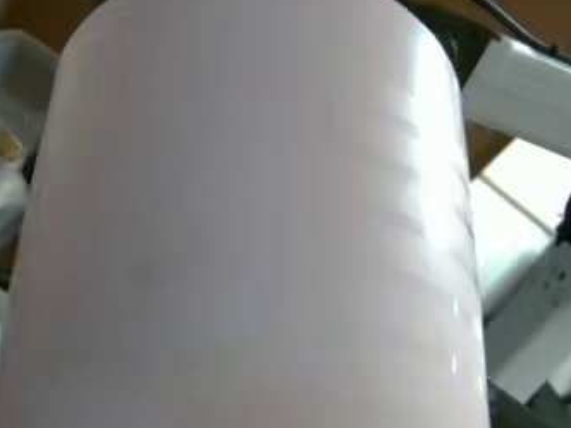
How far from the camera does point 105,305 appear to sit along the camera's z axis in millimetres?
59

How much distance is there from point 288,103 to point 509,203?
305.5 centimetres

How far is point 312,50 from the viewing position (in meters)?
0.072

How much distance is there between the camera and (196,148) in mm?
64

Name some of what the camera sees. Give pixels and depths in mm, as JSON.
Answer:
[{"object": "white napkin", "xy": [0, 189], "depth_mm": 535}]

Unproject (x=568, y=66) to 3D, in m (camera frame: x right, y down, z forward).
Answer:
(0.180, -0.095, 0.366)

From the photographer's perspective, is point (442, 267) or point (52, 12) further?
point (52, 12)

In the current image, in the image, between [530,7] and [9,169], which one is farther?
[530,7]

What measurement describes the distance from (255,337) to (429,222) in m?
0.029

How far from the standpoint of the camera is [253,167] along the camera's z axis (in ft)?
0.209

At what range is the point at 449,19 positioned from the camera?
1.090ft

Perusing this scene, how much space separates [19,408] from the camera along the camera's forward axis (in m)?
0.060

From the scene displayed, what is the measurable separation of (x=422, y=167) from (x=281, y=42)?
1.00 inches

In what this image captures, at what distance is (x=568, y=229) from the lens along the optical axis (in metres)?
0.481

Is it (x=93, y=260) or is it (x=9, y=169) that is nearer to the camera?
(x=93, y=260)

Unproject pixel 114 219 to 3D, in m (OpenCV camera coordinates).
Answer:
(-0.020, 0.001, 0.063)

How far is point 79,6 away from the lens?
2.950 feet
